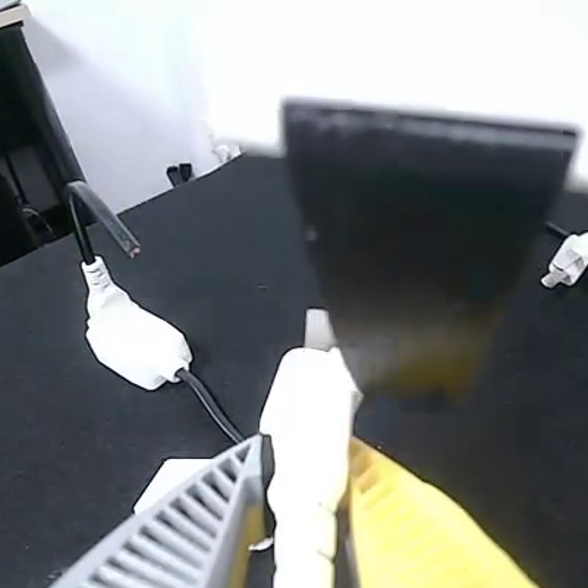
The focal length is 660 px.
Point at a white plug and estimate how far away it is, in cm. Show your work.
Position in the image: (134, 343)
Opposite edges: (87, 297), (176, 381)
Span in pixels = sqrt((176 - 87)^2 + (381 - 297)^2) = 122 px
Physical span ≈ 6.1 cm
Depth = focal length * physical span / span in pixels = 660 * 6.1 / 122 = 33.0 cm
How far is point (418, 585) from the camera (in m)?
0.088
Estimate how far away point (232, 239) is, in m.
0.410
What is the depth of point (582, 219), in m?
0.363
